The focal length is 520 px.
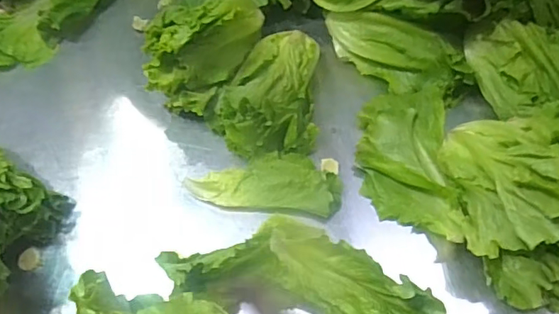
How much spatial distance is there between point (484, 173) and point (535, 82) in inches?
5.71

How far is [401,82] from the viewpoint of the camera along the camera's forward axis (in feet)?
1.928

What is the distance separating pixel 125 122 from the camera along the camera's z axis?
0.607 meters

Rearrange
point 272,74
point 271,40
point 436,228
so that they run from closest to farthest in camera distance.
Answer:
point 436,228 → point 272,74 → point 271,40

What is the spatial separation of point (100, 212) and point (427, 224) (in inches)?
13.52

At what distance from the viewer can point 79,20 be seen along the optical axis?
69.0 centimetres

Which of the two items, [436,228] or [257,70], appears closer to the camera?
[436,228]

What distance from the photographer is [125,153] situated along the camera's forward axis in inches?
23.38

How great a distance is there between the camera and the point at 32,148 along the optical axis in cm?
58.2

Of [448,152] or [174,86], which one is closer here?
[448,152]

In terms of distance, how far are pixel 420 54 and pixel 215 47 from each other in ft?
0.741

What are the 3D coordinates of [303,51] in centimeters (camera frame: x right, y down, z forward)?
(2.6, -11.8, 57.9)

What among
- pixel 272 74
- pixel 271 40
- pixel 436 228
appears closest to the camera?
pixel 436 228

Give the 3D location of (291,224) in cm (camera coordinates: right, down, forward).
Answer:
(1.1, 6.2, 48.0)

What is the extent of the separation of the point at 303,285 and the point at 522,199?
0.645 feet

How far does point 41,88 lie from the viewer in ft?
2.076

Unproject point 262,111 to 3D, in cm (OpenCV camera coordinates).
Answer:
(-1.6, -4.5, 51.4)

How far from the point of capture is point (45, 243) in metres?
0.511

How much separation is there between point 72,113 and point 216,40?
193mm

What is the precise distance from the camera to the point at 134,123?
0.610m

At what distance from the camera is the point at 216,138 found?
57.5cm

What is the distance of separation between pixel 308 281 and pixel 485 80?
0.294m

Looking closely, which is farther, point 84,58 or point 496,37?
point 84,58
